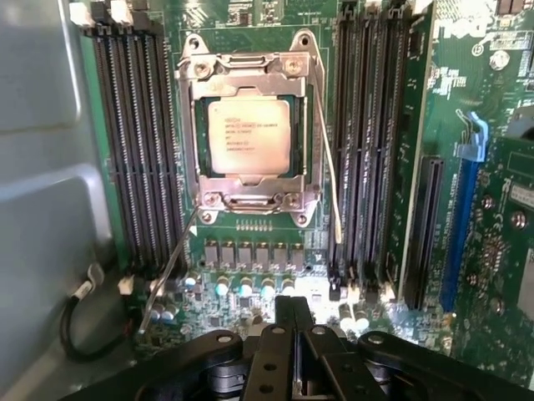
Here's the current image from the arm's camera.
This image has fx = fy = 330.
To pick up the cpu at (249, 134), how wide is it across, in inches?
1.7 inches
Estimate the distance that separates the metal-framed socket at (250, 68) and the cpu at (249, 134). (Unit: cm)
3.2 centimeters
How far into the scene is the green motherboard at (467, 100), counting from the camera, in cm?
16.5 centimeters
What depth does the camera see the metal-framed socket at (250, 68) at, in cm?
16.5 centimeters
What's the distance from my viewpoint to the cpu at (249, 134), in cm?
17.3 centimeters
